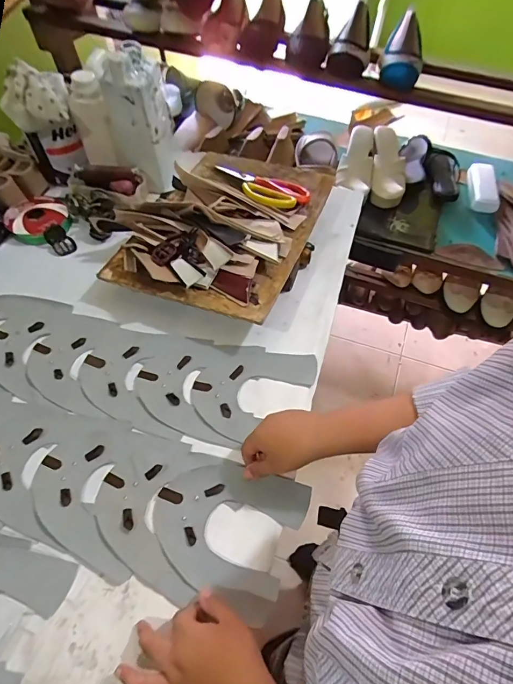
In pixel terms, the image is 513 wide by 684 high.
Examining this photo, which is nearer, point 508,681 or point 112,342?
point 508,681

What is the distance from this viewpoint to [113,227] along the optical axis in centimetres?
63.7

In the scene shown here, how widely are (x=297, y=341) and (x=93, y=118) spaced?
19.60 inches

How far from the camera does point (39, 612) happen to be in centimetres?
40.0

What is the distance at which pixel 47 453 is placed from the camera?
1.610 feet

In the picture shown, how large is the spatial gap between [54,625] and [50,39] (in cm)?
119.0

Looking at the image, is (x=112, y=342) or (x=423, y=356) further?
(x=423, y=356)

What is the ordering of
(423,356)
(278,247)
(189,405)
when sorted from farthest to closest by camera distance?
(423,356) > (278,247) > (189,405)

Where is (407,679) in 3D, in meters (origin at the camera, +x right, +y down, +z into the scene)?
(0.060, 0.134, 0.143)

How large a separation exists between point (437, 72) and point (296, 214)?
0.53m

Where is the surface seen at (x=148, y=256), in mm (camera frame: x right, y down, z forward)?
(-151, -118, 573)

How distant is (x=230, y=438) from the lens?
1.634 ft

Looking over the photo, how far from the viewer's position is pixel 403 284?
3.503 ft

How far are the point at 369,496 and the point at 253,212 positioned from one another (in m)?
0.51

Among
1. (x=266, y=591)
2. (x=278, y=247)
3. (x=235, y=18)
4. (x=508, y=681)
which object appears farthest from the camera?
(x=235, y=18)

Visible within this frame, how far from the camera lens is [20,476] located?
476 millimetres

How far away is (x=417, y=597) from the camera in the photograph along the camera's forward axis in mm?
170

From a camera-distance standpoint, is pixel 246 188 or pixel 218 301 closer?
pixel 218 301

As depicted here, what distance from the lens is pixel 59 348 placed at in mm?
572

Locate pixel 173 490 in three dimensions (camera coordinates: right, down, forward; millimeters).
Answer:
(-98, 177, 461)

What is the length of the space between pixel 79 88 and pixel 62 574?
0.69 metres

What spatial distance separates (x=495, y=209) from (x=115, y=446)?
3.277 feet

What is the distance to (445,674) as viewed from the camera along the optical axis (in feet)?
0.44
